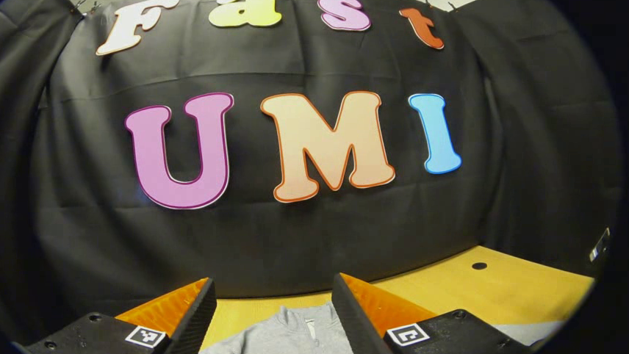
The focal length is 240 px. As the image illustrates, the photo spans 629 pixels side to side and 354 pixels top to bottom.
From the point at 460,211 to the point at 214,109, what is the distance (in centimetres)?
83.8

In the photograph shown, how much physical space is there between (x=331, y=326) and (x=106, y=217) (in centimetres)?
67.5

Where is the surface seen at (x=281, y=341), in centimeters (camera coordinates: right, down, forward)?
(-5.1, 39.9, 38.2)

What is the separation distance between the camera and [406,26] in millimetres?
697

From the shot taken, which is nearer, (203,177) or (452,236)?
(203,177)

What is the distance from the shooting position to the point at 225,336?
0.381 metres

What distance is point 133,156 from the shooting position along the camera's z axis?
0.483 m

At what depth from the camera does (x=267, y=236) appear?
1.884 feet

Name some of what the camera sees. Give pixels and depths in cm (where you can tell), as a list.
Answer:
- table [502, 281]
- short zip [310, 327]: 43.8 cm

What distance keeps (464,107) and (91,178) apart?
4.087 ft

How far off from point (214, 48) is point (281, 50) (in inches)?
7.71

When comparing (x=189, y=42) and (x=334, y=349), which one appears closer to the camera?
(x=334, y=349)

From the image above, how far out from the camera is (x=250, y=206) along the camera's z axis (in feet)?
1.831

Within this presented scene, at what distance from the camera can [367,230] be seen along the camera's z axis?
607 mm

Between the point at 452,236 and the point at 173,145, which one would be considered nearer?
the point at 173,145

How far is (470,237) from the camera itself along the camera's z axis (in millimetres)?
717

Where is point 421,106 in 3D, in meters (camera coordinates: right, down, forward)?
(0.347, -0.249, 0.663)

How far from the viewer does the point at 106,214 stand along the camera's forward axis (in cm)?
45.3
